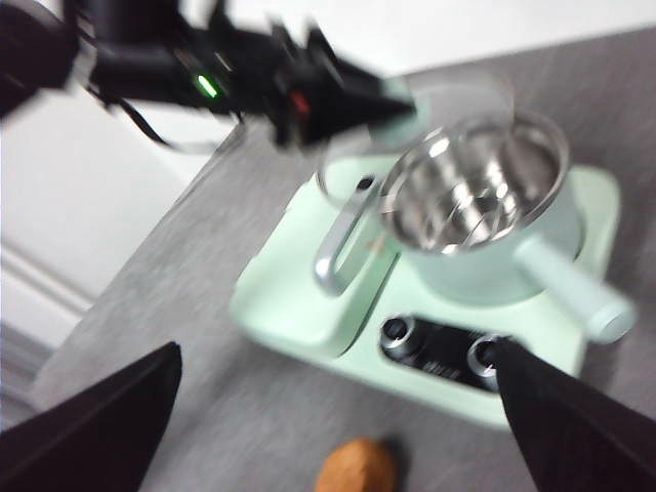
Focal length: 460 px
the point at [250, 66] further from lens than the point at [535, 58]
No
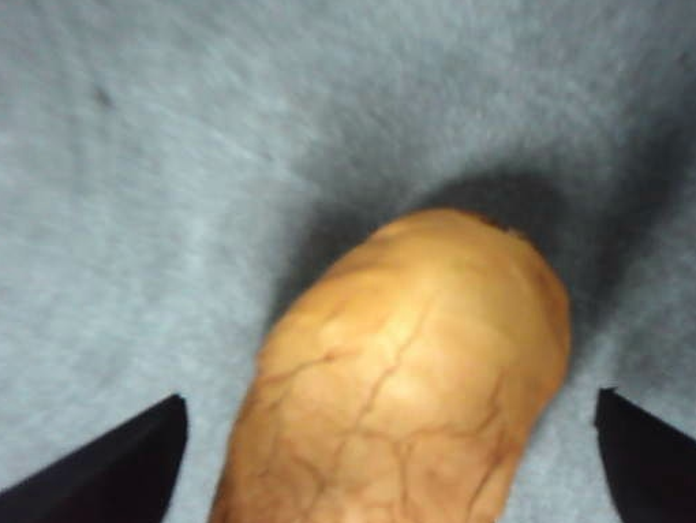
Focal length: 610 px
the point at [283, 365] further from lens than the point at [26, 271]
No
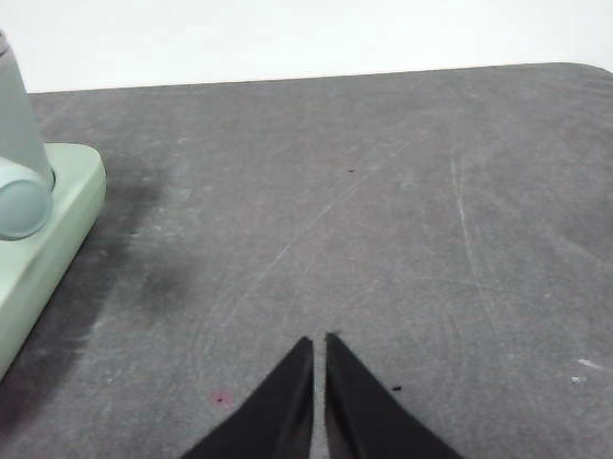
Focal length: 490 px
the point at [474, 19] further from lens than the point at [454, 401]
Yes
